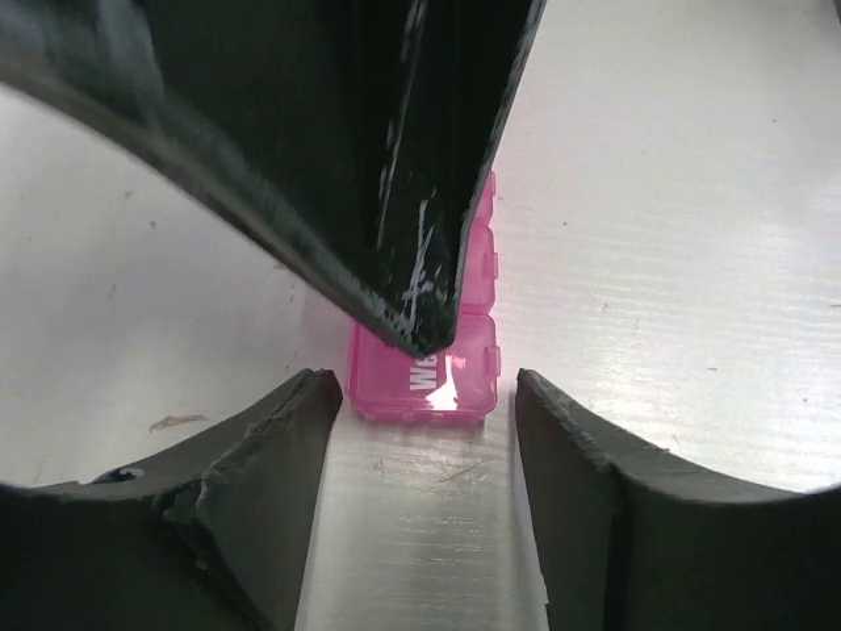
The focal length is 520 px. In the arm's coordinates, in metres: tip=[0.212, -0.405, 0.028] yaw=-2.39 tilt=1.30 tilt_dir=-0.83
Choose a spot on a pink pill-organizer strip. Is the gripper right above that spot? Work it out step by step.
Pink pill-organizer strip: pixel (448, 387)
Spot straight below the gripper: (421, 383)
Error right in the image: about 0.007 m
Error up in the image: about -0.007 m
Image right, in the arm's axes = (cos(yaw), sin(yaw)) = (cos(-2.39), sin(-2.39)) = (-0.731, -0.683)
Image up, in the arm's axes = (-sin(yaw), cos(yaw)) = (0.683, -0.731)
Move = error right * image right + error up * image up = 0.007 * (-0.731, -0.683) + (-0.007) * (0.683, -0.731) = (-0.010, 0.000) m
Target = tip + move = (0.212, -0.405) + (-0.010, 0.000) = (0.202, -0.405) m
Length of the move = sqrt((-0.010)^2 + 0.000^2) = 0.010 m
Lined up (within 0.02 m)? 0.010 < 0.02, so yes
